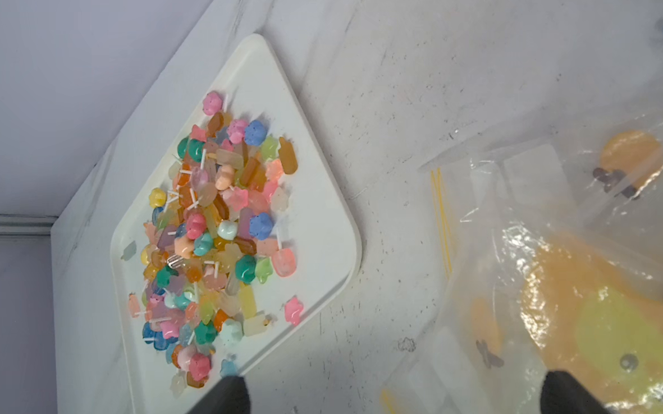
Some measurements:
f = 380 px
* **farther from camera (the surface at (432, 271) vs the surface at (175, 267)):** The surface at (175, 267).
* **farther from camera (the surface at (435, 78) vs the surface at (519, 82)):** The surface at (435, 78).
* **farther from camera (the surface at (563, 271) vs the surface at (251, 41)):** The surface at (251, 41).
* **Euclidean the surface at (432, 271)–the surface at (519, 82):** 5 in.
* **depth reading for the surface at (426, 14):** 11 in.
